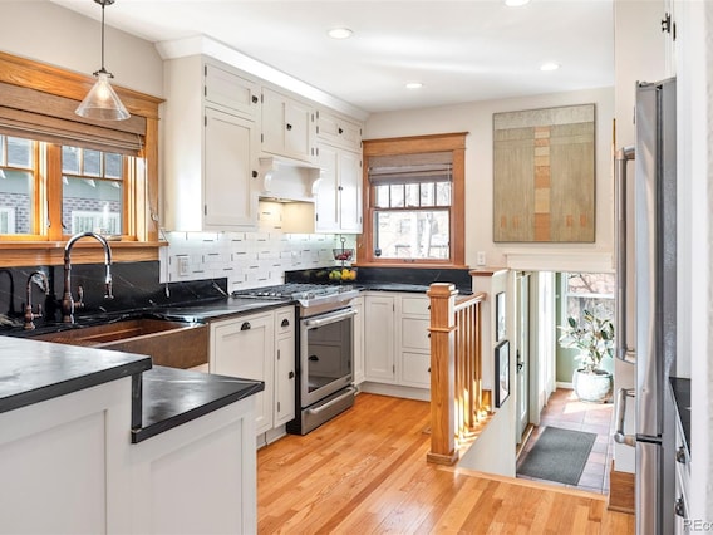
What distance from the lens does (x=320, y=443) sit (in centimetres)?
376

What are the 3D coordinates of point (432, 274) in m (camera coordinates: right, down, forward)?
(0.70, 0.06, 5.22)

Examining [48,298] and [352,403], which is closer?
[48,298]

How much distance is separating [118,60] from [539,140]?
3.26m

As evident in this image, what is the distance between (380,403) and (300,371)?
109 cm

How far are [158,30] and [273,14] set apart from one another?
73 centimetres

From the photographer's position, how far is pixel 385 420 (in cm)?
430

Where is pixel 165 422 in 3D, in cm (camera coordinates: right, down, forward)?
(-42, 34, 126)

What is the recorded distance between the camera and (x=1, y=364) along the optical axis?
3.73 ft

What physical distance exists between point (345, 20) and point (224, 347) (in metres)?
1.97

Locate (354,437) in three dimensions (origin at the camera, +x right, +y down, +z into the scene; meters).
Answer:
(-0.01, 1.17, 3.89)

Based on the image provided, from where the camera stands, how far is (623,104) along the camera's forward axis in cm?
270

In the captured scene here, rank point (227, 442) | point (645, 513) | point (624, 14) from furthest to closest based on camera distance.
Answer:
point (624, 14), point (645, 513), point (227, 442)

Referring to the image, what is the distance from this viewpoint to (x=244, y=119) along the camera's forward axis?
3808 mm

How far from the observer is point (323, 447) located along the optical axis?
369 cm

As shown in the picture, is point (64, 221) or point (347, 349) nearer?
point (64, 221)

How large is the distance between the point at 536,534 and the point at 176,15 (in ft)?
10.3

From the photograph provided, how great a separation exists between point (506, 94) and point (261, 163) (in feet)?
7.26

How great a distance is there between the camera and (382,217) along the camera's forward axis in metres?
5.56

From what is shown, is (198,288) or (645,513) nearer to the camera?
(645,513)

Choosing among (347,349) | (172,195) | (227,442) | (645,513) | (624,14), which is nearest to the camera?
(227,442)

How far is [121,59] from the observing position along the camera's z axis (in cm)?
329

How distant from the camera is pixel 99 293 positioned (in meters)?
3.26
